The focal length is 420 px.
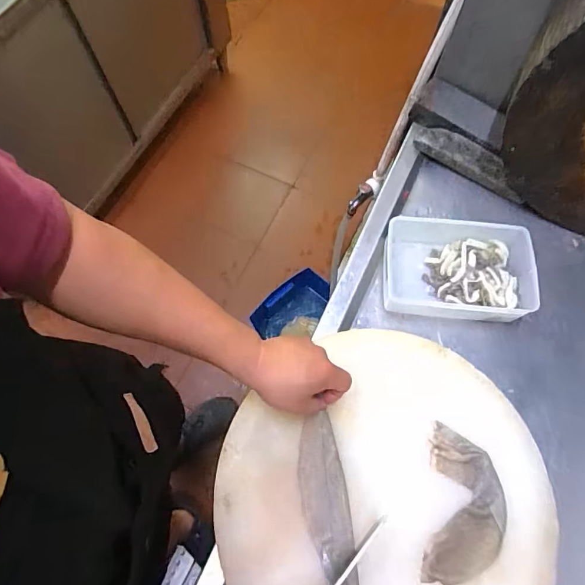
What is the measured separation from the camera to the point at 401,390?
21.35 inches

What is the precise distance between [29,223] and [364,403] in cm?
42.2

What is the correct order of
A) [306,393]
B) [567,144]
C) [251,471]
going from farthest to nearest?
[567,144] > [251,471] > [306,393]

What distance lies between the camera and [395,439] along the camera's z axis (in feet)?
1.740

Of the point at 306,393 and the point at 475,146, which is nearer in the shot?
the point at 306,393

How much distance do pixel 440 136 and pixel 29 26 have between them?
1176 millimetres

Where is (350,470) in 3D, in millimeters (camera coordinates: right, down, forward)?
(70, 218, 527)

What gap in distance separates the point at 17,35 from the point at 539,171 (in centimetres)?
136.3

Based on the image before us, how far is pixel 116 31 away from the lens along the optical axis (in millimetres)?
1254

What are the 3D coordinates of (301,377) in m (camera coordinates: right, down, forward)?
(0.009, 0.091, 0.453)

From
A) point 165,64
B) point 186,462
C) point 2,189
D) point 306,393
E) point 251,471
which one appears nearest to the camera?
point 2,189

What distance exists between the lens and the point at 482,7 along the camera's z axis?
2.183ft

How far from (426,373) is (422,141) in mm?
399

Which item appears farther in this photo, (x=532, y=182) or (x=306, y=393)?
(x=532, y=182)

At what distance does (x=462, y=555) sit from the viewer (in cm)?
48.1

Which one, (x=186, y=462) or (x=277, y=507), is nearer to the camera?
(x=277, y=507)

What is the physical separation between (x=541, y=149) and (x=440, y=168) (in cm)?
15.9

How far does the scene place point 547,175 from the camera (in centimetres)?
61.5

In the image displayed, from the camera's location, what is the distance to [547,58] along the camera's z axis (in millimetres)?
469

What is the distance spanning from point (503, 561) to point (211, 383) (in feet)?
3.234

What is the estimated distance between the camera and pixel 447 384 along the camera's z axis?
542mm

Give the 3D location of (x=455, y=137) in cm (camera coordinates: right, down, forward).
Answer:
(27.3, -26.2, 70.0)

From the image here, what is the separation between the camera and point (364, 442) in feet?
1.753
